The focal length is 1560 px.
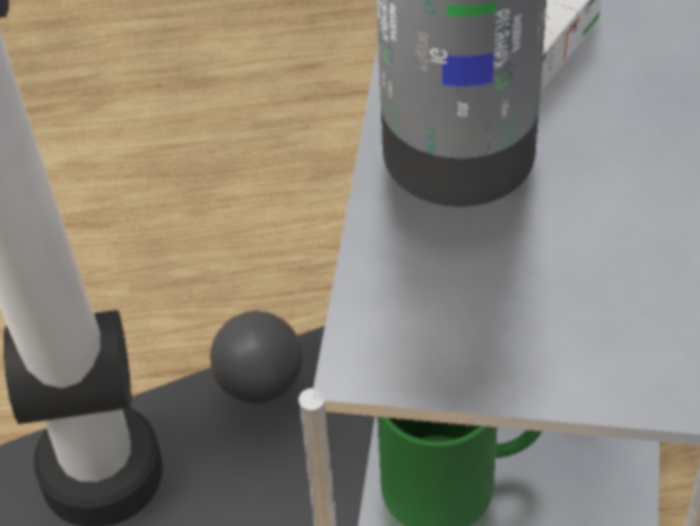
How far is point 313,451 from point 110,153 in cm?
56.2

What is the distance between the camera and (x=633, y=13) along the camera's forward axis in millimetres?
954

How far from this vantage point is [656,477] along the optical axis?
1.084 metres

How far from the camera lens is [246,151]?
4.285ft

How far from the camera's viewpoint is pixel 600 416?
30.43 inches

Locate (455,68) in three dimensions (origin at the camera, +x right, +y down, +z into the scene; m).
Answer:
(0.053, -0.097, 0.779)

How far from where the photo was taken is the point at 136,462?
3.545 ft

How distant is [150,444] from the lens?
1.089m

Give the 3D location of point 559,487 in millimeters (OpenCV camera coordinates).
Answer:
(145, 155, 1083)

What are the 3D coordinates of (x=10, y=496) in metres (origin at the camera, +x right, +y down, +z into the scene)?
(-0.237, 0.163, 1.109)

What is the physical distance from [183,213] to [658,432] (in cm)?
58.8

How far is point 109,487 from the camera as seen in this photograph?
1069 millimetres

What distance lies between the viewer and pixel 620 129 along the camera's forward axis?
89.3 centimetres

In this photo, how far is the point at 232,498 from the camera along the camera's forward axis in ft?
3.608

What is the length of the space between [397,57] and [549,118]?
14.2cm
